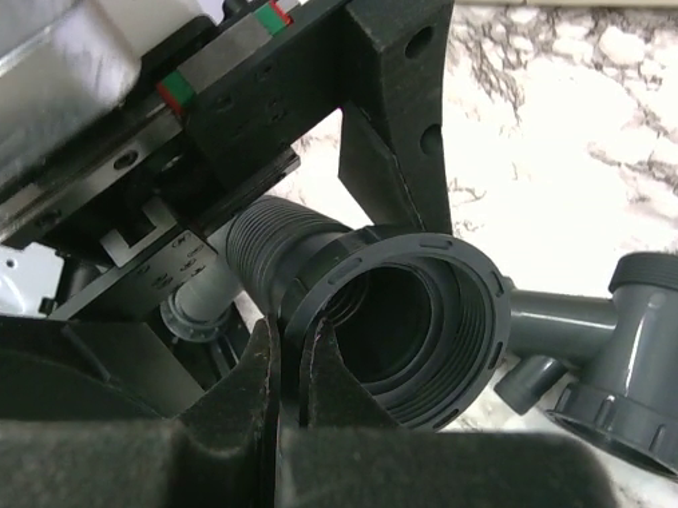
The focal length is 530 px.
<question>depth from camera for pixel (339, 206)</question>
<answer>474 millimeters</answer>
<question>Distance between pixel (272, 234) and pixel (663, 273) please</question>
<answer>202 millimeters</answer>
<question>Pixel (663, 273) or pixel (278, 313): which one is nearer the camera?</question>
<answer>Pixel (278, 313)</answer>
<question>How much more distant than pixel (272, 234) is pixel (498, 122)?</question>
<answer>234 millimeters</answer>
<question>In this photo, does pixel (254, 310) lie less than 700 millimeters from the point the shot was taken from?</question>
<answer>Yes</answer>
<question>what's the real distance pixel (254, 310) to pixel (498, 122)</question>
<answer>265 millimeters</answer>
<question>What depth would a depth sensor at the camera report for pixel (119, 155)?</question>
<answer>108 millimeters</answer>
